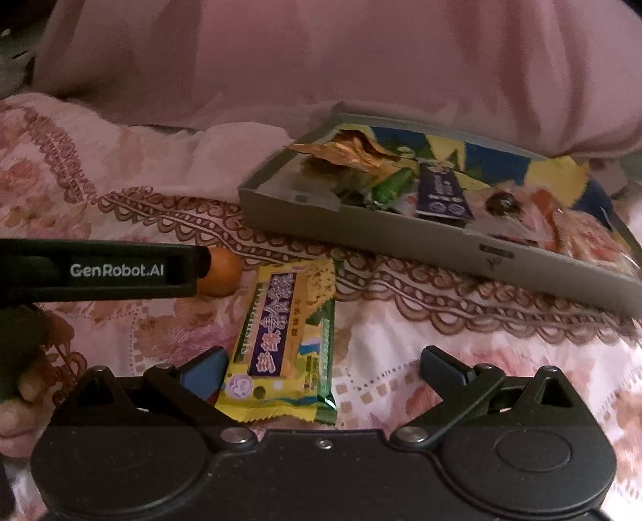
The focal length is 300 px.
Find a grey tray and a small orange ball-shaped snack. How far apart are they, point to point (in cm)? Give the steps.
Grey tray: at (401, 228), depth: about 18.4 cm
Small orange ball-shaped snack: at (220, 272), depth: about 18.5 cm
Offset across the image: about 11.8 cm
Depth offset = 18.5 - 18.4 = 0.1 cm
Distance = sqrt(offset across the image^2 + depth offset^2) = sqrt(11.8^2 + 0.1^2) = 11.8 cm
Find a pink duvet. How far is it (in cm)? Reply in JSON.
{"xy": [341, 60], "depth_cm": 42.2}
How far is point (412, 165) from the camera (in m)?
0.321
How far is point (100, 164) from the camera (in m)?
0.331
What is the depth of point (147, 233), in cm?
24.5
